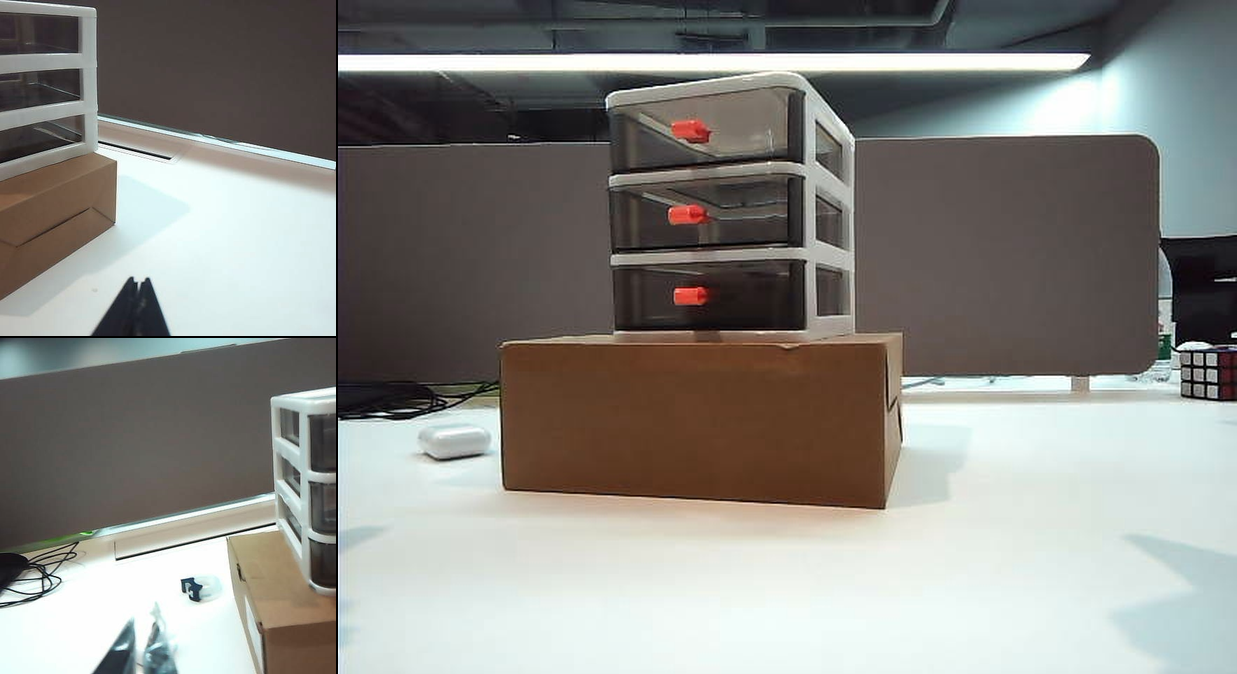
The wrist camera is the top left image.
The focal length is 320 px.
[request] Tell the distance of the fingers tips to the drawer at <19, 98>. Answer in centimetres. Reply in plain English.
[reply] The drawer at <19, 98> is located 26.3 centimetres from the end effector's fingertips.
